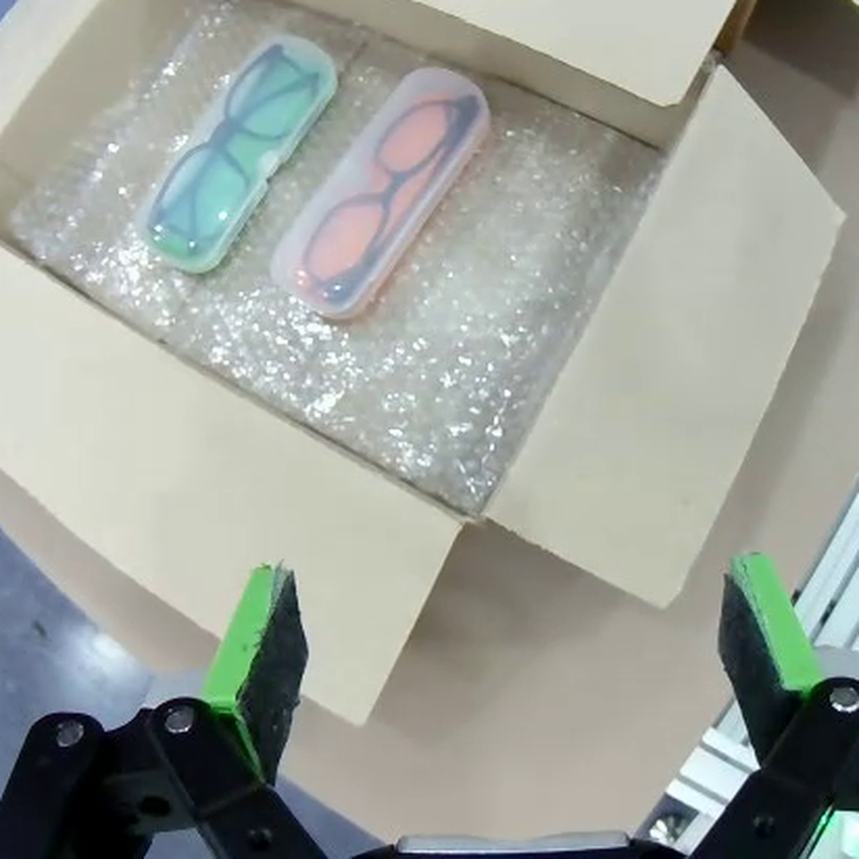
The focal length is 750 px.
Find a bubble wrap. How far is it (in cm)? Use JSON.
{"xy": [463, 349], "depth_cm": 42.5}
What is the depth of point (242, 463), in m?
0.32
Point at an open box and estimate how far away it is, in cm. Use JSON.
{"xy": [172, 463], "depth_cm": 32.9}
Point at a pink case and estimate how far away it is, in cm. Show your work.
Location: (388, 190)
Edges: (304, 300), (466, 75)
Apparent size = √((466 − 304)² + (300 − 75)²) = 277 px
Real size ≈ 16.4 cm
Distance = focal length × real size / apparent size = 750 × 16.4 / 277 = 44.4 cm
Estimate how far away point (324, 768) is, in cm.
37.9
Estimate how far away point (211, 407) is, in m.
0.32
